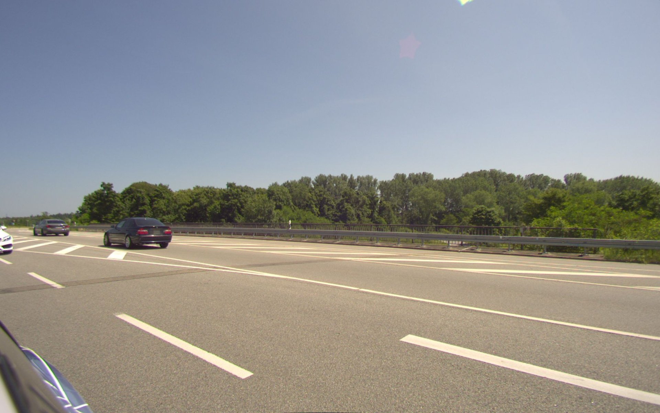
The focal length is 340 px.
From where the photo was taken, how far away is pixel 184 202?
76.3 meters

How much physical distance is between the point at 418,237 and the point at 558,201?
894 inches

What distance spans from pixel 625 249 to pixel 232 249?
16.1 metres

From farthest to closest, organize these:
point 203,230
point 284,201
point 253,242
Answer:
1. point 284,201
2. point 203,230
3. point 253,242

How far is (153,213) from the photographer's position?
72.5 m

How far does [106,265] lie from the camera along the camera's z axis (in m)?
10.4

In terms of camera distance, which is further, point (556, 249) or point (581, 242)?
point (556, 249)

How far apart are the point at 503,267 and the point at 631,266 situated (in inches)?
174

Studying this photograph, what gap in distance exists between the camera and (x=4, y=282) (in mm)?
7880

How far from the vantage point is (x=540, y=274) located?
28.2 feet

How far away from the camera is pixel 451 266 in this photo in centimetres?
1029

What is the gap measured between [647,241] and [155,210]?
254 feet

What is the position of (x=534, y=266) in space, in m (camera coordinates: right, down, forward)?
(6.36, 1.81, 10.44)

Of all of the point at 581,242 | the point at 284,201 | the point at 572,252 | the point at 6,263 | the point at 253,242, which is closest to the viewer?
the point at 6,263

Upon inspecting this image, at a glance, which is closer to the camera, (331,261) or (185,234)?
(331,261)

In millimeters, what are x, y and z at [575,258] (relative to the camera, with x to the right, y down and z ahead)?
(9443, 1960, 12901)

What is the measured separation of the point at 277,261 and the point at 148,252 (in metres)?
6.47

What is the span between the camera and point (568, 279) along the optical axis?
7.89 m

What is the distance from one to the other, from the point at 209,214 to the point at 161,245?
52873 mm

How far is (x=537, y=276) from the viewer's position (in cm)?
829

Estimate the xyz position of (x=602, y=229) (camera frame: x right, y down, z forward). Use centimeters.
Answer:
(1282, 106, 1584)

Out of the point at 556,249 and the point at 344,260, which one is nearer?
the point at 344,260

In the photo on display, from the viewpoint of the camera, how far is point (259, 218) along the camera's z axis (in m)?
57.7
